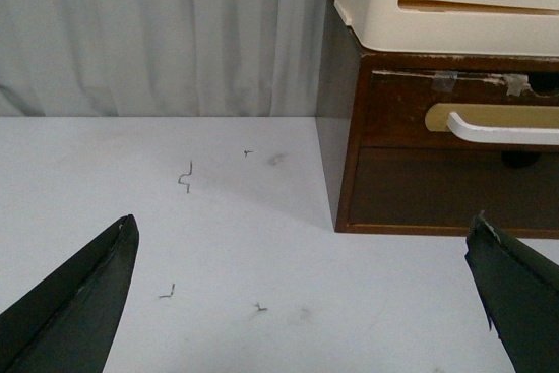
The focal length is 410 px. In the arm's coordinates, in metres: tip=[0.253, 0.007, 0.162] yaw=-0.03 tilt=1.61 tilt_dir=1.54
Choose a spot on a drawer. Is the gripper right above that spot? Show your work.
Drawer: at (400, 98)
Going straight down, the gripper lands: below the image
Gap right in the image ≈ 0.130 m
Gap up in the image ≈ 0.269 m
Image right, in the arm's axes = (cos(yaw), sin(yaw)) = (cos(-0.03), sin(-0.03)) = (1.000, -0.030)
Image up, in the arm's axes = (-sin(yaw), cos(yaw)) = (0.030, 1.000)
Move = gap right · image right + gap up · image up = 0.130 · (1.000, -0.030) + 0.269 · (0.030, 1.000) = (0.138, 0.265) m
Target = tip + move = (0.253, 0.007) + (0.138, 0.265) = (0.391, 0.272) m
Length of the move = √(0.138² + 0.265²) = 0.299 m
Lined up (within 0.02 m)? 0.299 ≥ 0.02, so no
